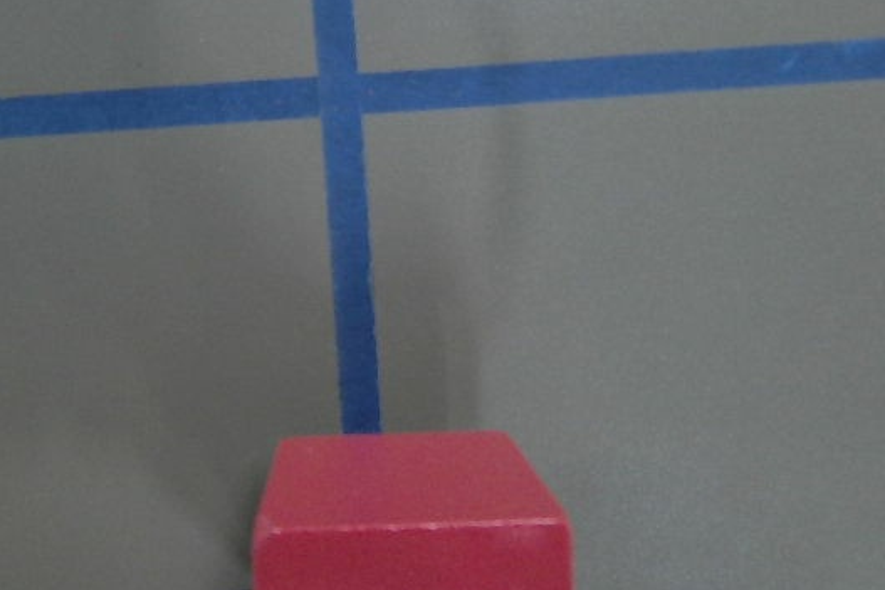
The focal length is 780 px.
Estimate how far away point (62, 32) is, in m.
0.193
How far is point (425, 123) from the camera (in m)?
0.192
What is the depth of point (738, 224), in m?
0.191
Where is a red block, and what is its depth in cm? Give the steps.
Position in the image: (432, 520)
Opposite edges: (257, 520), (566, 520)
Span in pixels = 566 − 257 = 309 px
Physical span ≈ 5.0 cm
Depth = focal length × physical span ÷ span in pixels = 780 × 5.0 ÷ 309 = 12.6 cm
